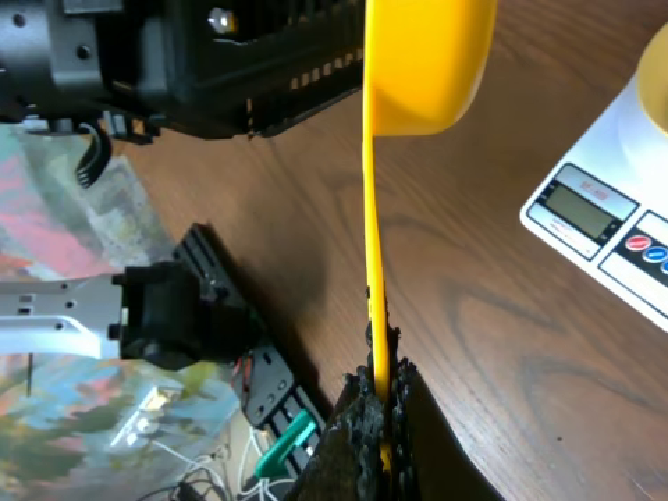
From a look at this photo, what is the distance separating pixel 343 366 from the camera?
45.4 cm

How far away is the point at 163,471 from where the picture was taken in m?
1.582

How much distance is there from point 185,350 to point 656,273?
1.282ft

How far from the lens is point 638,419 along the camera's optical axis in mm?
296

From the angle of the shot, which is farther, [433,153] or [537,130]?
[433,153]

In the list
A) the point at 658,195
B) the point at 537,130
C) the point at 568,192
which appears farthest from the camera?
the point at 537,130

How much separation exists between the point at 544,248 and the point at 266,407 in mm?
310

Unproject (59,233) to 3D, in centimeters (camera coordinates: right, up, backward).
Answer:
(-55.2, 3.5, -95.5)

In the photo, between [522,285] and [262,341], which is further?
[262,341]

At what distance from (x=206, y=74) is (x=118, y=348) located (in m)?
0.328

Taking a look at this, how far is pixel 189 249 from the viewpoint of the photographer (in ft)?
2.086

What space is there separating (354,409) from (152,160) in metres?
0.813

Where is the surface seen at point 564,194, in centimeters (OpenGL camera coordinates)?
(18.8, 4.6, -35.2)

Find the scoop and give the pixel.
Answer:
[425, 56]

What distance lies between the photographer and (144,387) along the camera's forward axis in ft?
4.437

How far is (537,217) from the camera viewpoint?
0.362 metres

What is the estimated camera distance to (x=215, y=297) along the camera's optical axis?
0.553 metres

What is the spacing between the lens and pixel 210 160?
0.700 metres
